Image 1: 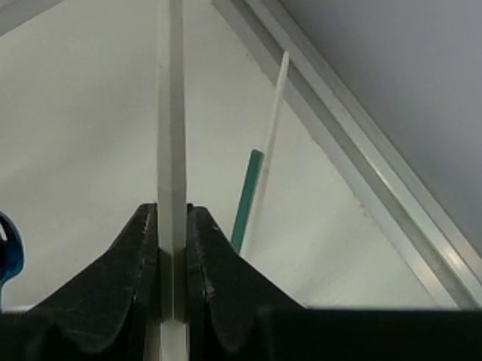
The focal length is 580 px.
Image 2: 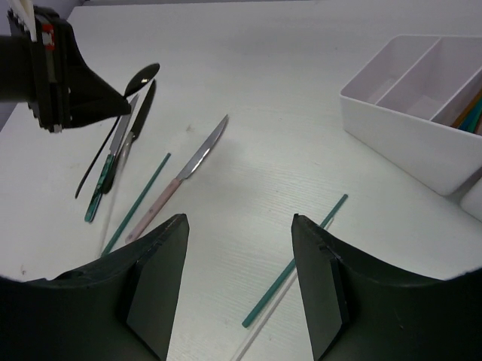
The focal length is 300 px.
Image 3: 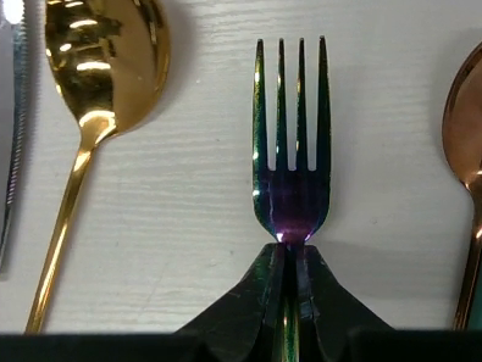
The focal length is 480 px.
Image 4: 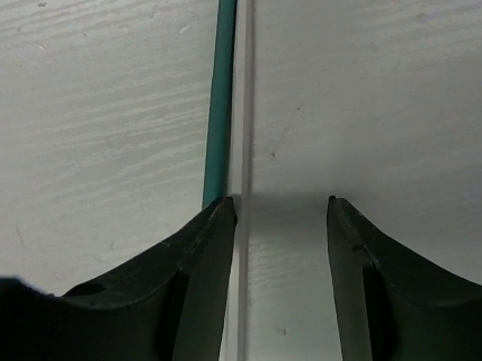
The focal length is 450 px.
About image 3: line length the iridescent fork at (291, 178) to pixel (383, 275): 0.049 metres.
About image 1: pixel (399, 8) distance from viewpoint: 0.315 metres.
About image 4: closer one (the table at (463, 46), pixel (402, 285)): Pixel (402, 285).
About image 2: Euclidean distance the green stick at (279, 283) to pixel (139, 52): 0.491 metres.
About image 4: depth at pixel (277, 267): 0.161 metres.
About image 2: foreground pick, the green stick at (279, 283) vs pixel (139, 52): The green stick at (279, 283).
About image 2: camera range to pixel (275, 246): 0.348 metres.
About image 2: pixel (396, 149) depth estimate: 0.302 metres.
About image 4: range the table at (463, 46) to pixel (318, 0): 0.047 metres.
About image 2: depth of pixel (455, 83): 0.294 metres.
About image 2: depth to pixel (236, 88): 0.451 metres.
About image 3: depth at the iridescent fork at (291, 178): 0.140 metres.
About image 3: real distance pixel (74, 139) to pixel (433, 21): 0.121 metres.
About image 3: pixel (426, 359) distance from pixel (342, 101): 0.125 metres.
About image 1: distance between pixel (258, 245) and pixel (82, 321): 0.284 metres.
